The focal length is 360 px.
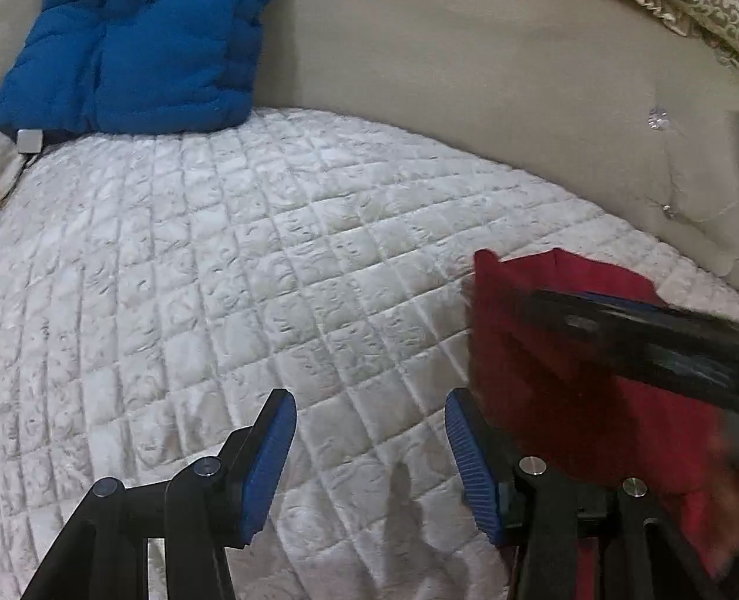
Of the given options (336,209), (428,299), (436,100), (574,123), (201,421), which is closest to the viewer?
(201,421)

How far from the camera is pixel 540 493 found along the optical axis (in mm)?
63

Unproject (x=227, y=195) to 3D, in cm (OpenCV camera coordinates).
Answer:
(-11.4, -8.4, 26.8)

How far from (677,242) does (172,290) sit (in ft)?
1.748

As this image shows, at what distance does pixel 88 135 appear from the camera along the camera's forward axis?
324 mm

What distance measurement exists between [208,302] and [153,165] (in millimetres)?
186

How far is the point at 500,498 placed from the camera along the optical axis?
66 mm

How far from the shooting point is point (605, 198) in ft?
1.106

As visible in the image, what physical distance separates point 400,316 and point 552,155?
0.272 meters

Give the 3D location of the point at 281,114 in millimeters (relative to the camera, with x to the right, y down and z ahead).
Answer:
(-105, -222, 384)

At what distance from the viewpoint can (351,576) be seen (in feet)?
0.431

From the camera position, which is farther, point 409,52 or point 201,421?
point 409,52

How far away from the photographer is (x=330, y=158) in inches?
12.25

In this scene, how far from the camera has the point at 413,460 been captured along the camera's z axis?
0.170 meters

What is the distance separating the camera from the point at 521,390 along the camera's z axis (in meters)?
0.180

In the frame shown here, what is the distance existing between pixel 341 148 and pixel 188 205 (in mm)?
152

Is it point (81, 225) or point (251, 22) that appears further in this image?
point (251, 22)

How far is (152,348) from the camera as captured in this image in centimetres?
18.4

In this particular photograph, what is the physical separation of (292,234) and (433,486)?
185 mm

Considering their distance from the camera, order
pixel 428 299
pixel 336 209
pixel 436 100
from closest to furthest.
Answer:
pixel 428 299 < pixel 336 209 < pixel 436 100

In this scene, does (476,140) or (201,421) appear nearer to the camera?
(201,421)

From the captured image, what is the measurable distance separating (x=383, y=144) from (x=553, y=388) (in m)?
0.285

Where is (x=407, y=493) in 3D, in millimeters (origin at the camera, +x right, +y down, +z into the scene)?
(19, 95, 160)
